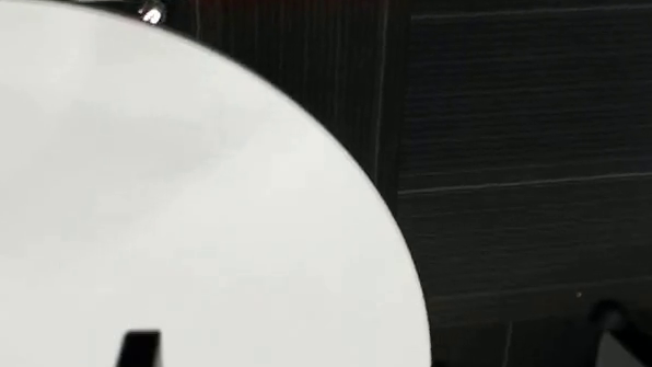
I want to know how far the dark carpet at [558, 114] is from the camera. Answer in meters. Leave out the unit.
1.408
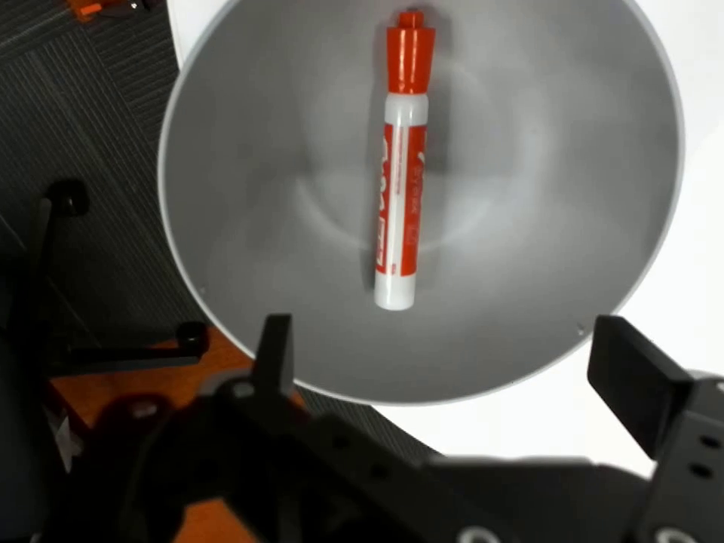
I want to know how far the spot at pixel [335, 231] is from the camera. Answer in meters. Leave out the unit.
0.257
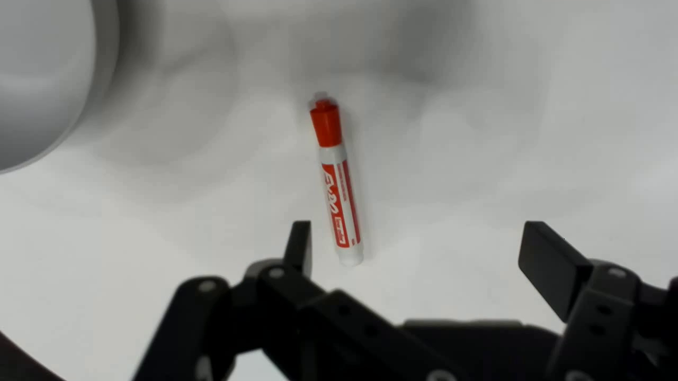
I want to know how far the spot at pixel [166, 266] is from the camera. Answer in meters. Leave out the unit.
0.310
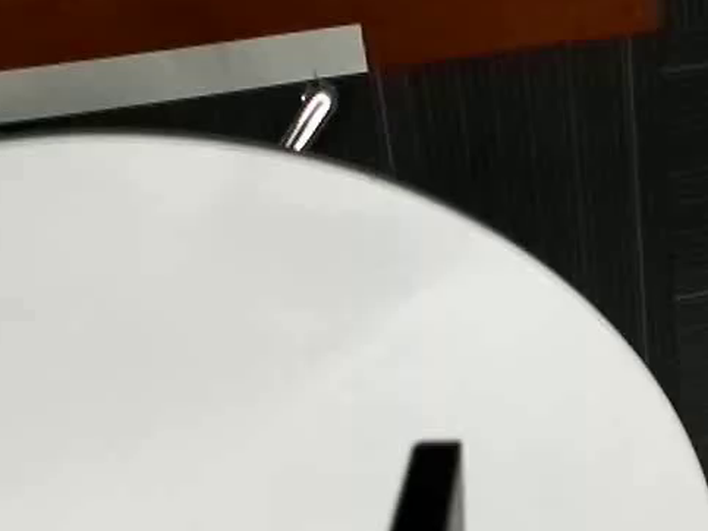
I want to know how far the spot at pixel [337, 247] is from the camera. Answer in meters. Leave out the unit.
0.483
